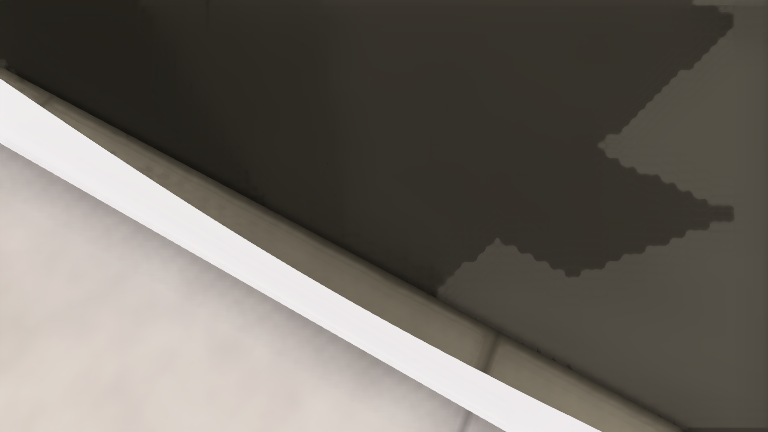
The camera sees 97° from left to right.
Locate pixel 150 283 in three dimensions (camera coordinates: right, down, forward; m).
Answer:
(-0.238, 0.069, 0.347)

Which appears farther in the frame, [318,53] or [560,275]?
[560,275]

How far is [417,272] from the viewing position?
1.014ft

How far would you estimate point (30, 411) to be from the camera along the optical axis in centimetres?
30.0

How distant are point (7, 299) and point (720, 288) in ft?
1.771

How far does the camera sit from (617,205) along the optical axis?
118 mm

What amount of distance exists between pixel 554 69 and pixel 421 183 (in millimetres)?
89

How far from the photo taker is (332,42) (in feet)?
0.385

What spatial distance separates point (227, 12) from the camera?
0.131 meters

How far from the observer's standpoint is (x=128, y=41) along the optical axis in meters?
0.194

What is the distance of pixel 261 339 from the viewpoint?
333 mm

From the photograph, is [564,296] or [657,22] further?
[564,296]

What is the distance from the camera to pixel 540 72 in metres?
0.090

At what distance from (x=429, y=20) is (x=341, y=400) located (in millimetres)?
322

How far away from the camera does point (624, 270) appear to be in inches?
5.85

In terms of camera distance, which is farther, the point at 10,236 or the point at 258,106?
the point at 10,236

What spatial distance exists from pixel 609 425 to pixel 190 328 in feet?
1.350

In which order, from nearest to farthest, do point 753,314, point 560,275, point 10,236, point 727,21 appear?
1. point 727,21
2. point 753,314
3. point 560,275
4. point 10,236

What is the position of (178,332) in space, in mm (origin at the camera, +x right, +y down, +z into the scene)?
(-200, 113, 331)

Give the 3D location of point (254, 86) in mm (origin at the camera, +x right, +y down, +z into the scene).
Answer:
(-64, -64, 168)

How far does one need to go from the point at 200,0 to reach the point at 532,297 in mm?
238

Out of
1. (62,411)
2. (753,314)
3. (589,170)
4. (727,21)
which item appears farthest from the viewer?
(62,411)

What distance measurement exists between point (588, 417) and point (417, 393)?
16.4 cm
